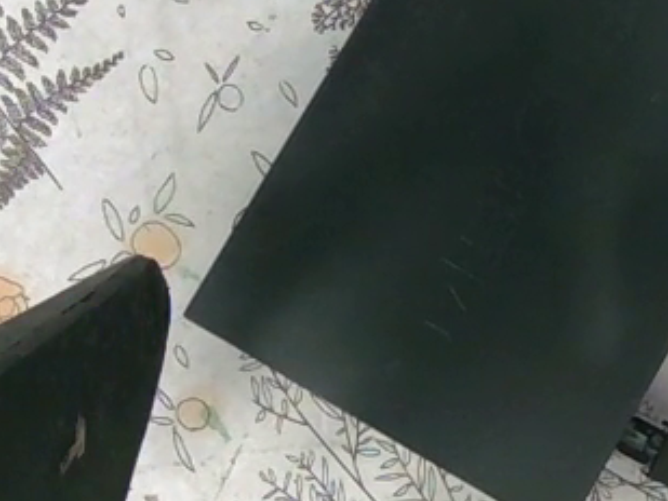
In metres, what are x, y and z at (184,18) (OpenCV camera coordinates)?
(-0.038, -0.060, 0.241)

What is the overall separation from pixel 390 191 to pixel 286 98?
0.045 metres

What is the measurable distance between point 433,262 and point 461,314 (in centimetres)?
1.3

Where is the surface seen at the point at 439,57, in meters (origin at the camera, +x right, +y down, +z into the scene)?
(0.025, -0.044, 0.211)

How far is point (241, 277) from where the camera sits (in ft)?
0.706

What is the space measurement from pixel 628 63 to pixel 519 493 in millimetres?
100

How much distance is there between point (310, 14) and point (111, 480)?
0.143m

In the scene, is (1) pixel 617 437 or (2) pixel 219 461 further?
(2) pixel 219 461

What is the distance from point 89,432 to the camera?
0.123 meters

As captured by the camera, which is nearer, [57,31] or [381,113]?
[381,113]

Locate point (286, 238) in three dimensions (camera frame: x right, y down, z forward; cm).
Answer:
(-1.0, -0.3, 21.4)

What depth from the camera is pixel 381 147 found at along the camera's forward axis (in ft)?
0.696

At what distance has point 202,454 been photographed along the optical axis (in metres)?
0.243

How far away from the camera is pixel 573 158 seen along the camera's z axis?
0.209m

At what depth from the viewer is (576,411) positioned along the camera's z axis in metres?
0.210

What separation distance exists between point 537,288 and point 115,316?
0.358 feet

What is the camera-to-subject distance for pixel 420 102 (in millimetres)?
211

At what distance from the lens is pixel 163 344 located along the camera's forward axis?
0.154 metres

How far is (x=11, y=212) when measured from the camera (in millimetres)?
246

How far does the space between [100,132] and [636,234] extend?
0.135 meters
